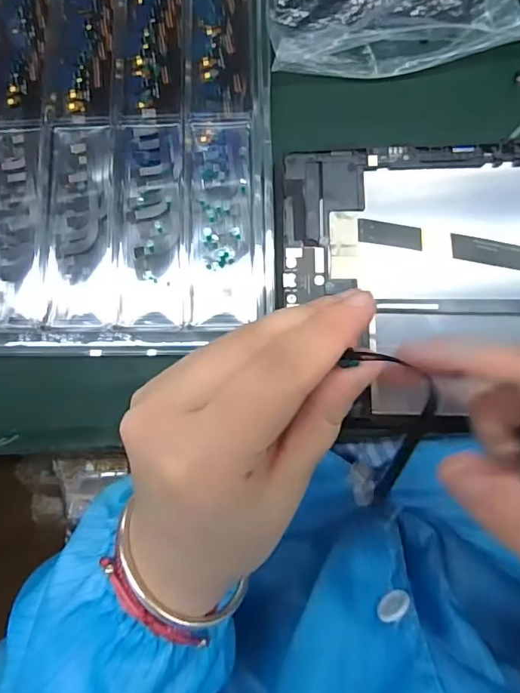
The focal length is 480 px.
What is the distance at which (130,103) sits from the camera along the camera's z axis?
269mm

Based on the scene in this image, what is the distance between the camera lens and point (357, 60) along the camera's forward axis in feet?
0.914

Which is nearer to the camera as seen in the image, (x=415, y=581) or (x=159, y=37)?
(x=159, y=37)

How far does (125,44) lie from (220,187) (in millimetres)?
114

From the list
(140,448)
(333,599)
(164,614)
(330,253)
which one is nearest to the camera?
(140,448)

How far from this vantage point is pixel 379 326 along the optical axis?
10.40 inches

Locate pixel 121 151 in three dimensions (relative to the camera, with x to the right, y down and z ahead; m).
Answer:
(-0.084, -0.118, 0.269)

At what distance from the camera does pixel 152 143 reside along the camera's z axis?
0.269 meters

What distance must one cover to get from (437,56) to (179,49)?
0.156 meters

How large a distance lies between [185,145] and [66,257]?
9.8cm

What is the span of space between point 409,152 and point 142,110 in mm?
159

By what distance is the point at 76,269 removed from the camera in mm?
279

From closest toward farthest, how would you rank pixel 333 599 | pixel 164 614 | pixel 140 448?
pixel 140 448 → pixel 164 614 → pixel 333 599

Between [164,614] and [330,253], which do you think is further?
[330,253]

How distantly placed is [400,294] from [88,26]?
0.254 meters

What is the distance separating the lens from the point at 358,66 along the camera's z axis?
0.277m

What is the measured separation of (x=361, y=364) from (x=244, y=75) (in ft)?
0.705

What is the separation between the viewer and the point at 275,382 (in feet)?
0.463

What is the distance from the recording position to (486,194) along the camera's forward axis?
742 mm

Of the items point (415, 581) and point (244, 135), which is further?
point (415, 581)

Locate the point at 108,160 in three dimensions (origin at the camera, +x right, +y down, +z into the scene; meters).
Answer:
(-0.092, -0.113, 0.270)

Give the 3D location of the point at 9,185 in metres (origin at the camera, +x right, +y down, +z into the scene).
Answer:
(-0.156, -0.101, 0.277)

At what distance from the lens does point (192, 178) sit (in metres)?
0.270
